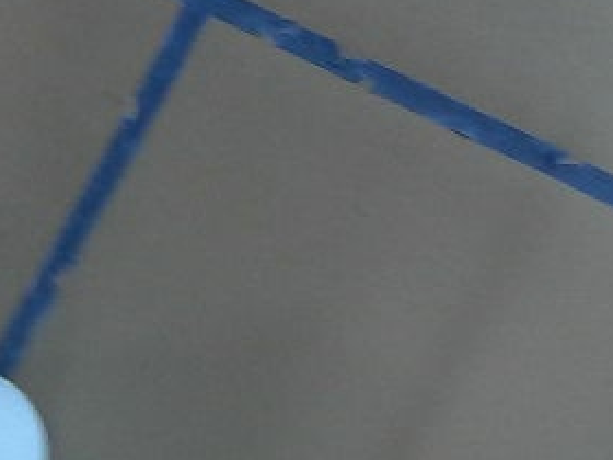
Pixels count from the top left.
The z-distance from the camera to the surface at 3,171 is 33.0 cm.
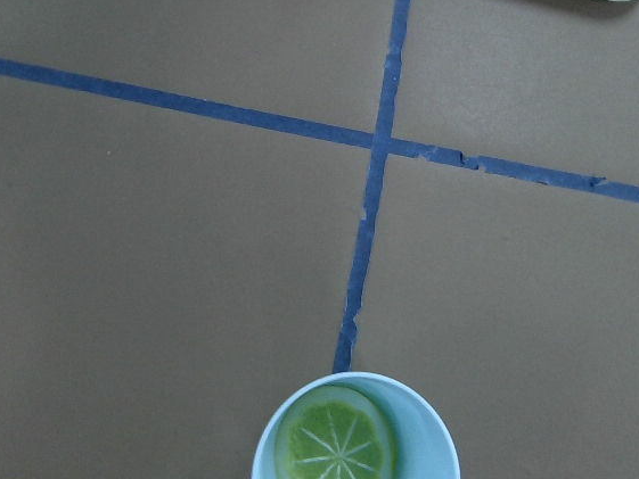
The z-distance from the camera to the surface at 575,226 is 30.3 cm.
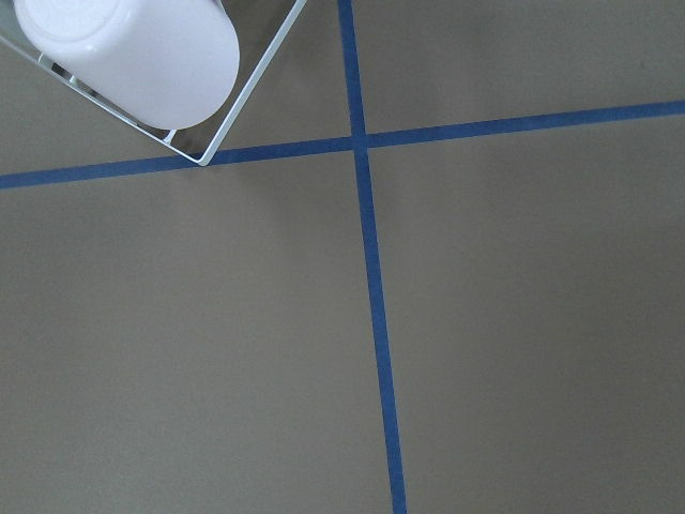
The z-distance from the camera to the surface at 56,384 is 35.7 cm.
